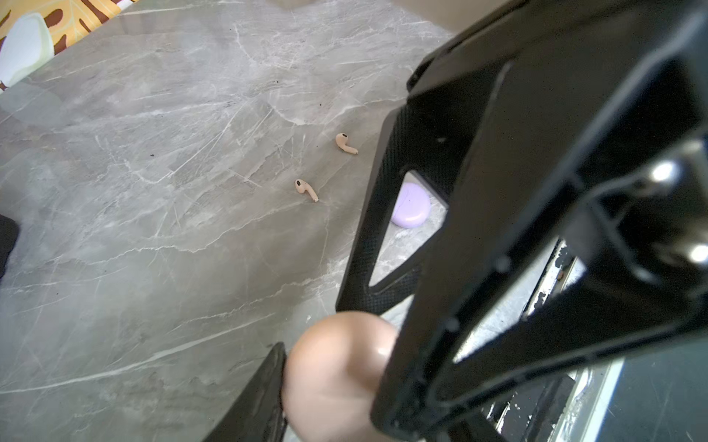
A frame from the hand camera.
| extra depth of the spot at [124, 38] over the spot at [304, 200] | 9.5 cm |
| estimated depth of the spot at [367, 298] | 9.9 cm |
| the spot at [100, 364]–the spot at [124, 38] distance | 43.9 cm |
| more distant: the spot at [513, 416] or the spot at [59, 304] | The spot at [59, 304] |
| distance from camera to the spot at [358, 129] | 32.6 cm |
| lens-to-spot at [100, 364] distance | 24.3 cm |
